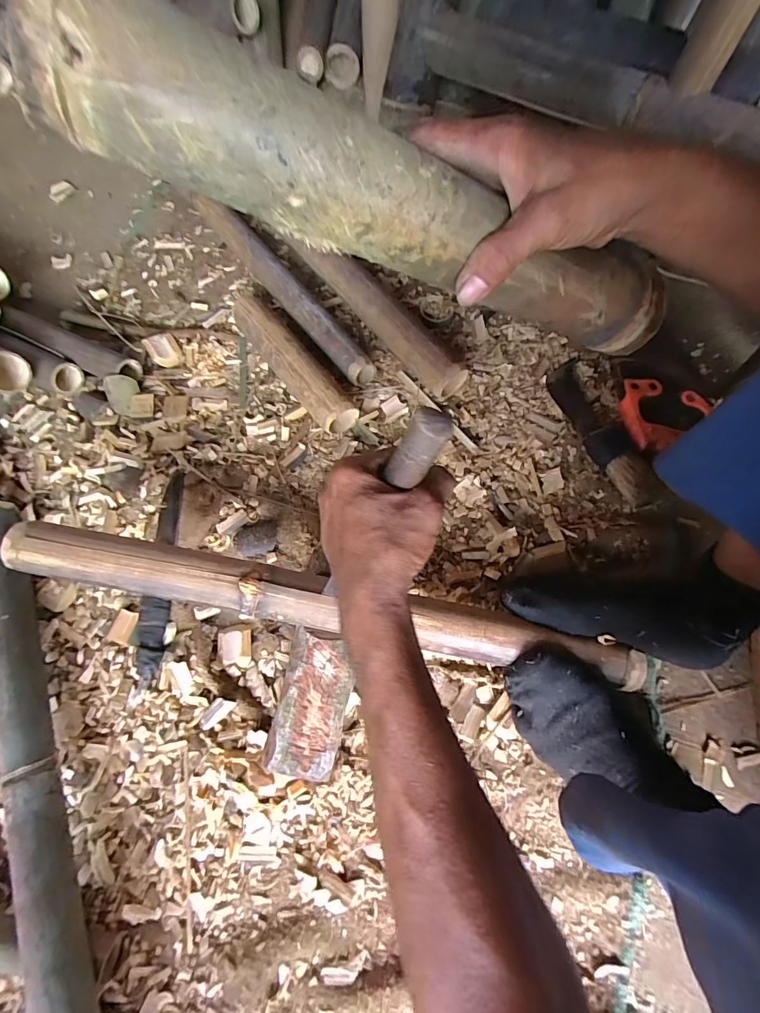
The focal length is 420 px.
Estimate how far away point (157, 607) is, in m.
0.527
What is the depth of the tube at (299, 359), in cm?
62.0
